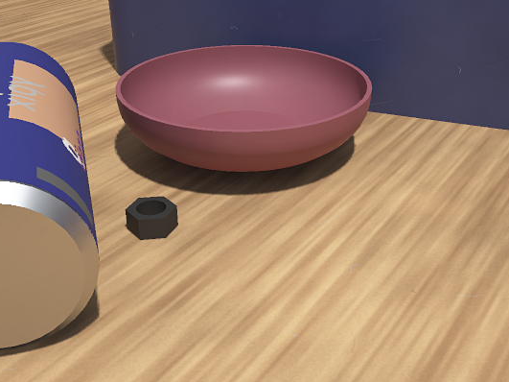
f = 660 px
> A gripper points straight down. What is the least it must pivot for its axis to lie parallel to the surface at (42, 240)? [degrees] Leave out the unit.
0
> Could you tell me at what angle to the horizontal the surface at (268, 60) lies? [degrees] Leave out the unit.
80
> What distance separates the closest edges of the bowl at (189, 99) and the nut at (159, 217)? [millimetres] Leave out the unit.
18
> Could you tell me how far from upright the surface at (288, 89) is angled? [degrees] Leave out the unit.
49
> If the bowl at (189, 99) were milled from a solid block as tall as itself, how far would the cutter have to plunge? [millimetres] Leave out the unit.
27
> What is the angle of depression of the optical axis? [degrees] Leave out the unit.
29
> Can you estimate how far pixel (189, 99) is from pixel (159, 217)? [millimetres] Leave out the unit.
110
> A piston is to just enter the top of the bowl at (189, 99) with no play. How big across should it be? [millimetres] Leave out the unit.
107
